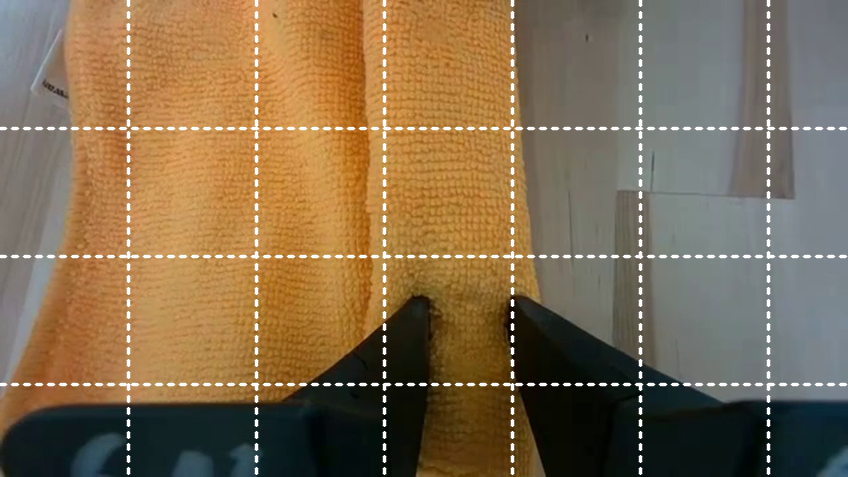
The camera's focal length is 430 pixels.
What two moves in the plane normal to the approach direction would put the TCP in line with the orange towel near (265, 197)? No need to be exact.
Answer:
Left 6 centimeters, then up 2 centimeters
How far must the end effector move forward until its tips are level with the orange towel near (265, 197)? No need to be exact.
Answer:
Around 3 centimeters
